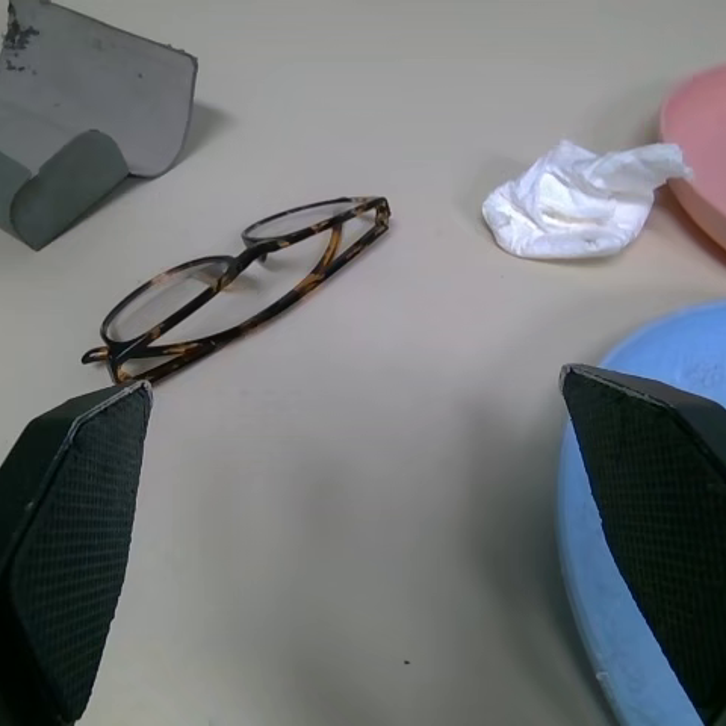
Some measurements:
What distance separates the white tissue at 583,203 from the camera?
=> 9.1 inches
